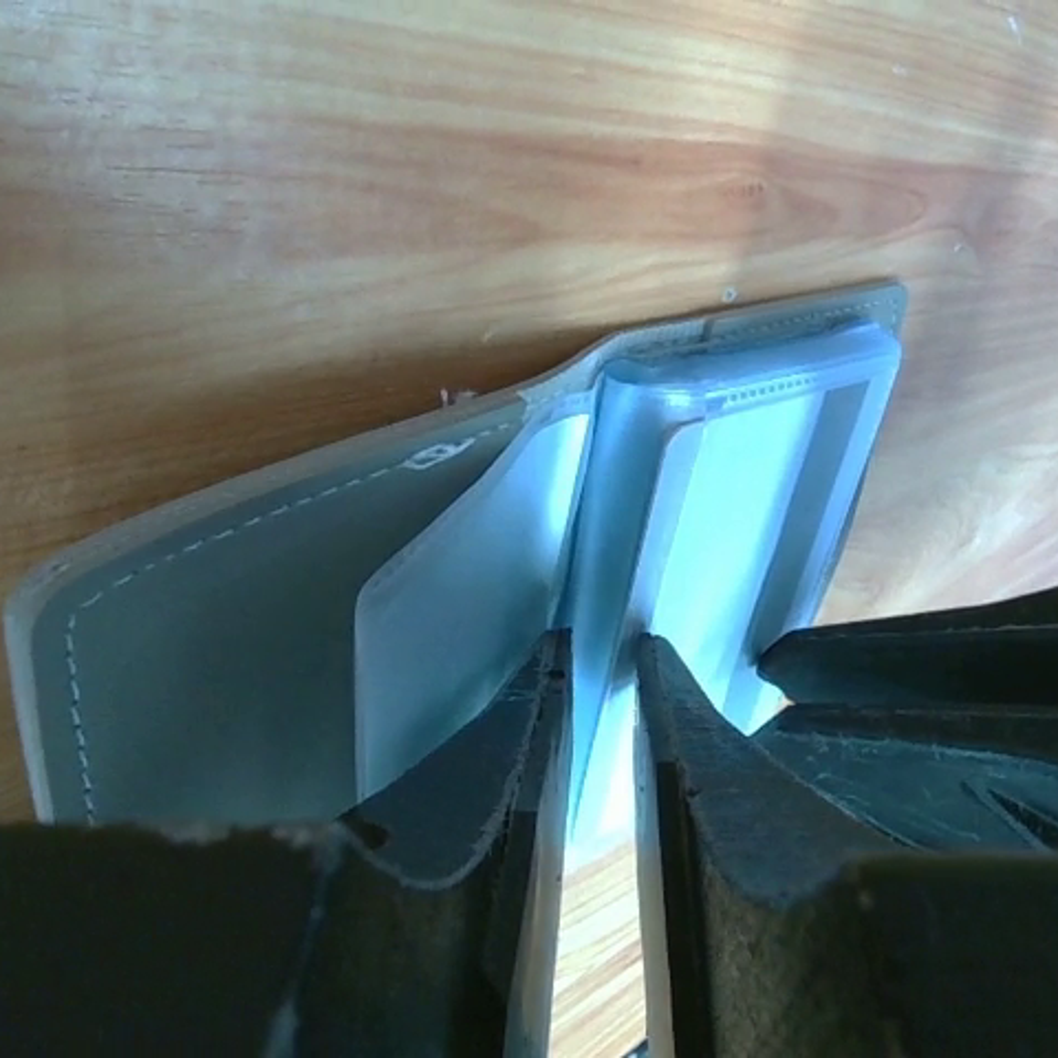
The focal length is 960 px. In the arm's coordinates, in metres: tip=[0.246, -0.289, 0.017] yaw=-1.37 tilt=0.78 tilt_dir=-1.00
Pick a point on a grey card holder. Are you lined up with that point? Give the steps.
Grey card holder: pixel (272, 638)
Spot straight below the gripper: (551, 611)
Offset right in the picture: about -0.047 m
Offset up in the picture: about 0.027 m (as if seen from straight overhead; perspective puts the point's pixel below the landing spot)
Picture right, in the arm's axes = (cos(yaw), sin(yaw)) = (cos(-1.37), sin(-1.37)) = (0.199, -0.980)
Picture up, in the arm's axes = (-sin(yaw), cos(yaw)) = (0.980, 0.199)
Move = offset right * picture right + offset up * picture up = -0.047 * (0.199, -0.980) + 0.027 * (0.980, 0.199) = (0.017, 0.051) m
Target = tip + move = (0.246, -0.289) + (0.017, 0.051) = (0.263, -0.238) m
Distance to move = sqrt(0.017^2 + 0.051^2) = 0.054 m
Lined up (within 0.02 m)? 0.054 >= 0.02, so no
